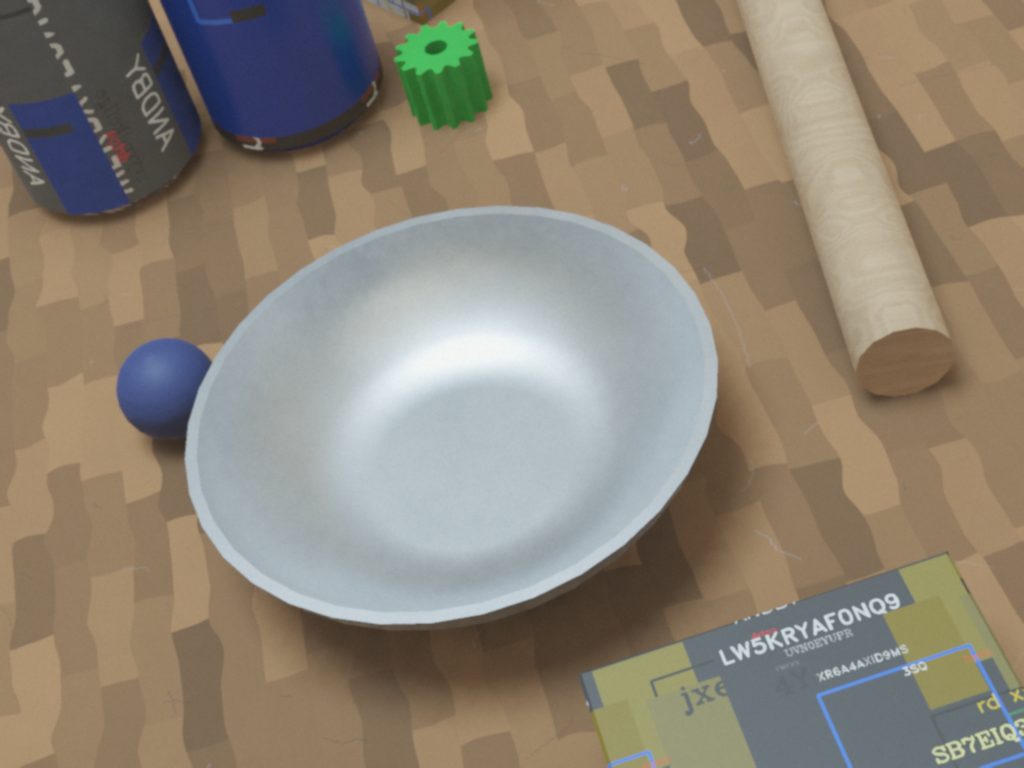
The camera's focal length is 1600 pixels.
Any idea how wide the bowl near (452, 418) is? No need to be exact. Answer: about 13 cm
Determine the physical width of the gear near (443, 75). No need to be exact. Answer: about 3 cm
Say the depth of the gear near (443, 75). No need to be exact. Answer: about 50 cm
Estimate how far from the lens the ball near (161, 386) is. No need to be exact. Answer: about 43 cm
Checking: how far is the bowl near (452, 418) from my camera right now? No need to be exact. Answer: about 43 cm
